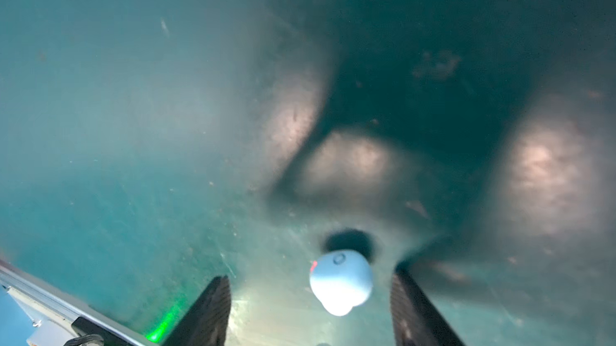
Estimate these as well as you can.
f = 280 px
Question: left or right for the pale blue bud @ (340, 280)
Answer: right

